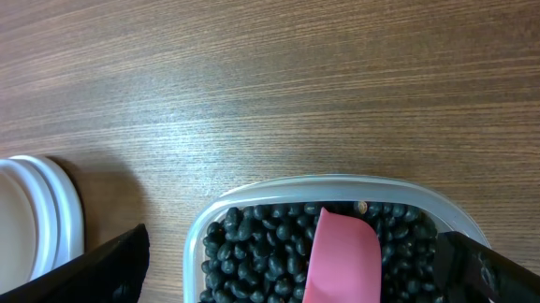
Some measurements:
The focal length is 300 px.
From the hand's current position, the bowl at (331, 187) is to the right.
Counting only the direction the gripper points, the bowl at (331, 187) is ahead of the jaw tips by 5.6cm.
